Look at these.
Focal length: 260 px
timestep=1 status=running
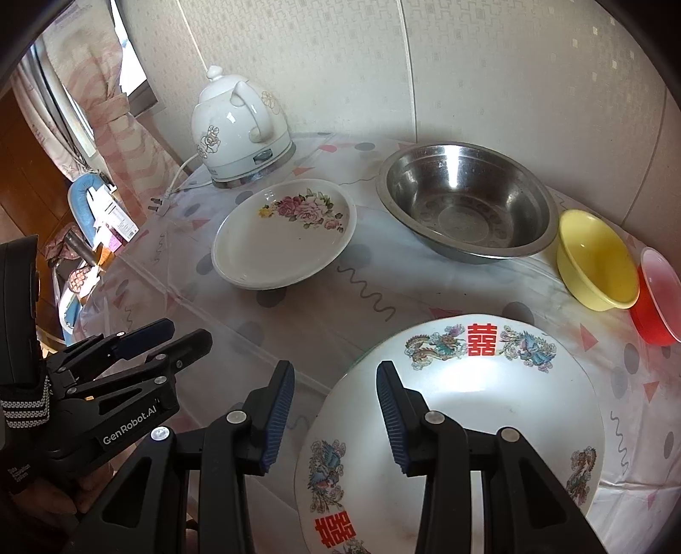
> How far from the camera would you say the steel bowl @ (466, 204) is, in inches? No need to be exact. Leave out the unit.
10
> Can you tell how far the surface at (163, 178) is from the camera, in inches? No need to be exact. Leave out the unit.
19
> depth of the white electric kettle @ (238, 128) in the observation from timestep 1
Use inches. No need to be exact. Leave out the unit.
11
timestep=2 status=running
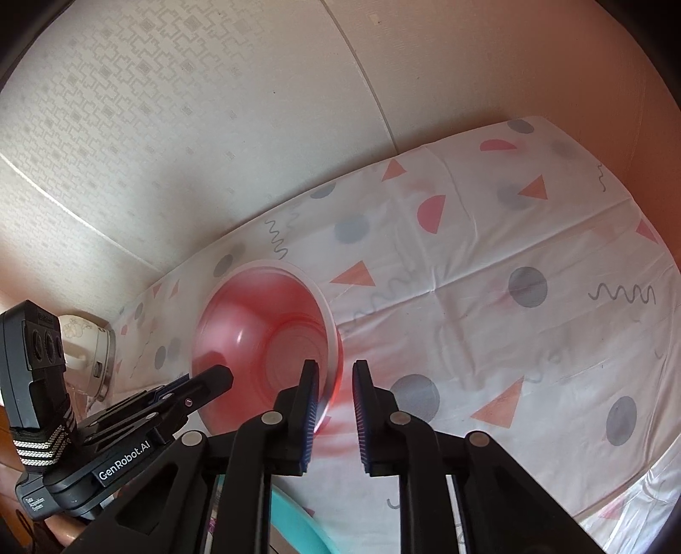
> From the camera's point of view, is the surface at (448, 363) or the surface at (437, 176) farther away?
surface at (437, 176)
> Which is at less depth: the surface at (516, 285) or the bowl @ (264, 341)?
surface at (516, 285)
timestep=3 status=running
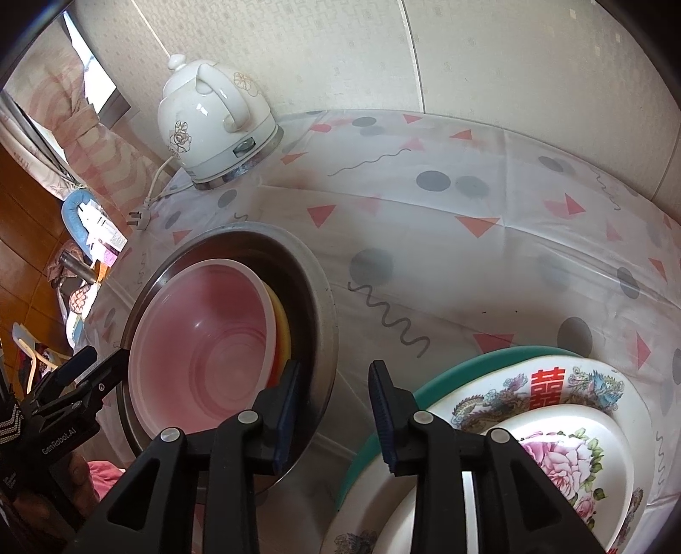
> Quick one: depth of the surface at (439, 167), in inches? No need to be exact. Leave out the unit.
8
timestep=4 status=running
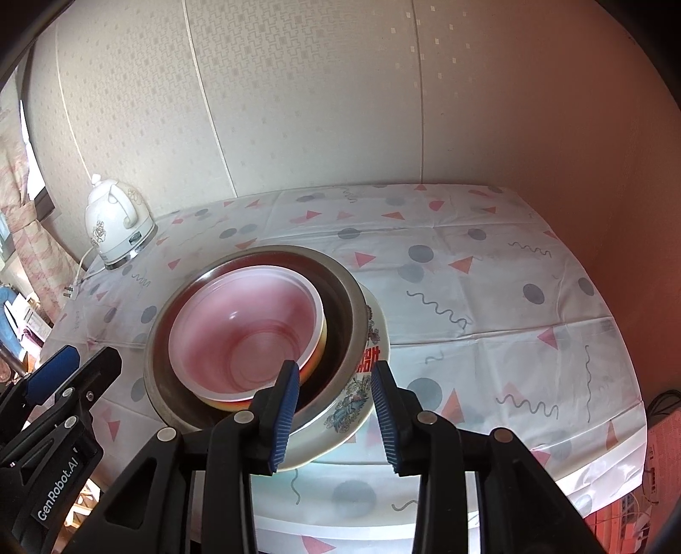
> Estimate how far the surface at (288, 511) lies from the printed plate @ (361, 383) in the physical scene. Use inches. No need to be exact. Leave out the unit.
4
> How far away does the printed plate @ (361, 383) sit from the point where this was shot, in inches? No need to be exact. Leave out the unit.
7
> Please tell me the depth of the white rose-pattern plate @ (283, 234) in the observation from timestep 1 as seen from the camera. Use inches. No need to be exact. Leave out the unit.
11
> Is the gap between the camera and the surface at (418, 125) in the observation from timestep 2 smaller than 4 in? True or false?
false
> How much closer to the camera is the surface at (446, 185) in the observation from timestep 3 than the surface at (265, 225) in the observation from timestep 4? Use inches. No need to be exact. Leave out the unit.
8
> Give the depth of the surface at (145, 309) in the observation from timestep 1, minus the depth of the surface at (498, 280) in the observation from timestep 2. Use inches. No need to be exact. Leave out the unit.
5
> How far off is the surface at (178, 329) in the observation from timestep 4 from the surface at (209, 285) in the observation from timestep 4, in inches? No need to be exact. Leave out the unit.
2
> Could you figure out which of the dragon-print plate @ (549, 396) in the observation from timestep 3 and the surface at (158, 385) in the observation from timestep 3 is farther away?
surface at (158, 385) in the observation from timestep 3
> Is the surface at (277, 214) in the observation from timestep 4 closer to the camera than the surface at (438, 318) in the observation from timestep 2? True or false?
false
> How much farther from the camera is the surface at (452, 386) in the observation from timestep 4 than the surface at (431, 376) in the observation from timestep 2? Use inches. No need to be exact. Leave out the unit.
2
